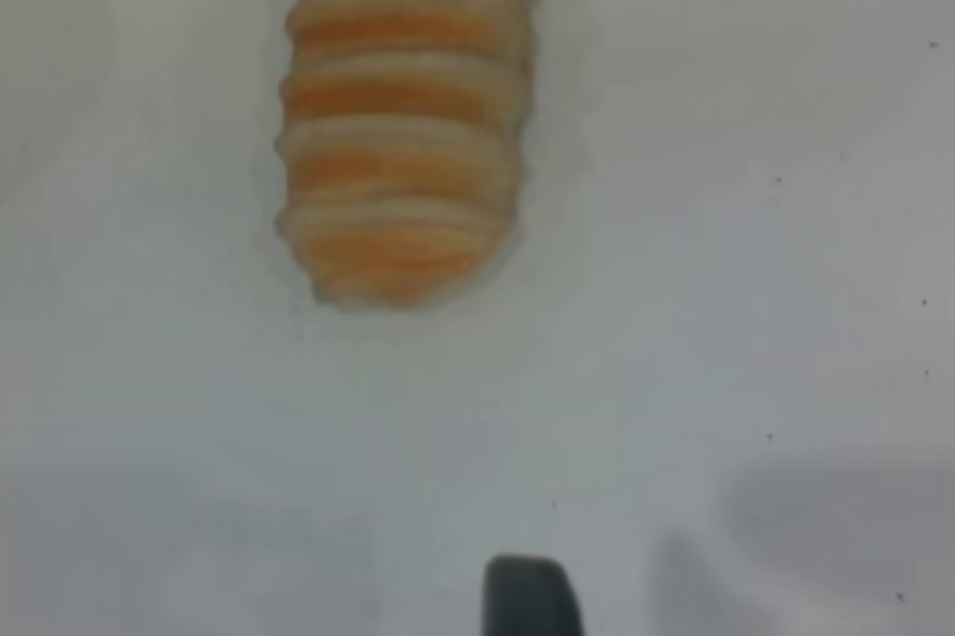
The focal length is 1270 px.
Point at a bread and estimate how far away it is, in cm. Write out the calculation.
Pixel: (405, 59)
Opposite edges: (291, 51), (530, 67)
Apparent size = sqrt((530 - 291)^2 + (67 - 51)^2) = 240 px
True size ≈ 6.1 cm
Distance from the camera = focal length * true size / apparent size = 1270 * 6.1 / 240 = 32.3 cm
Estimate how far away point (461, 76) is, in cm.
31.0
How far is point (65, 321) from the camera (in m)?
0.367
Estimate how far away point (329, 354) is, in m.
0.346
